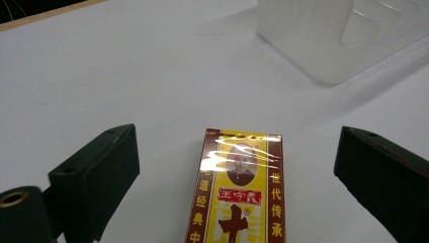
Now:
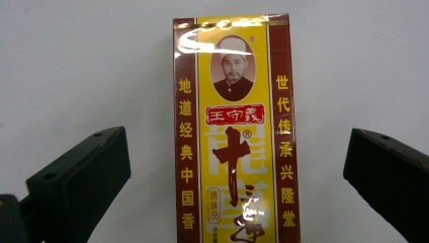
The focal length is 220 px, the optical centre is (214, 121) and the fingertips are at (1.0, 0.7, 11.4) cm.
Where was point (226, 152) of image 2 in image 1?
[229, 223]
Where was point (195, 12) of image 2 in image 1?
[222, 127]
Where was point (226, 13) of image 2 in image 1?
[241, 130]
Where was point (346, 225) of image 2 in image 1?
out of view
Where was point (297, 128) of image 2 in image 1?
[287, 216]
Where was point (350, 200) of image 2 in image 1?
out of view
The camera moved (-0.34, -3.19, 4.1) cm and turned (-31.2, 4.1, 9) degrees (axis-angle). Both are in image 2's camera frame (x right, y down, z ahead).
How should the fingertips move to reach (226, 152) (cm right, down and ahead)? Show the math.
Match in image 1: (229, 223)
Lens distortion: small
With the camera's turn undone = (229, 223) rotated by (31.2, -4.1, -9) degrees = (218, 95)
Disparity in y = 95 − 152 = -57 px
Pixels from centre = 95 − 121 = -26 px
Depth = (focal length × move down − pixels from centre × move ahead) ÷ disparity = (220 × (-3.19) − (-26) × 4.1) ÷ (-57) = (-701.8 − (-106.6)) ÷ (-57) = -595.2 ÷ (-57) = 10.4 cm
Right of the camera = (x − centre x) × depth ÷ focal length = (226 − 214) × 10.4 ÷ 220 = 0.6 cm
Down from the camera = (y − centre y) × depth ÷ focal length = (152 − 121) × 10.4 ÷ 220 = 1.5 cm
Offset = (right, down, depth) − fingertips = (0.6, 1.5, 10.4) − (1.0, 0.7, 11.4) = (-0.4, 0.8, -1.0) cm
Between the fingers? yes
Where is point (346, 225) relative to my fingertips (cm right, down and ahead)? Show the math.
Match in image 1: out of view, so can't triangulate
Estimated depth ≈ 12.9 cm
Right of the camera = (x − centre x) × depth ÷ focal length = (346 − 214) × 12.9 ÷ 220 = 7.7 cm
Down from the camera = (y − centre y) × depth ÷ focal length = (225 − 121) × 12.9 ÷ 220 = 6.1 cm
Offset = (right, down, depth) − fingertips = (7.7, 6.1, 12.9) − (1.0, 0.7, 11.4) = (6.7, 5.4, 1.5) cm
Between the fingers? no
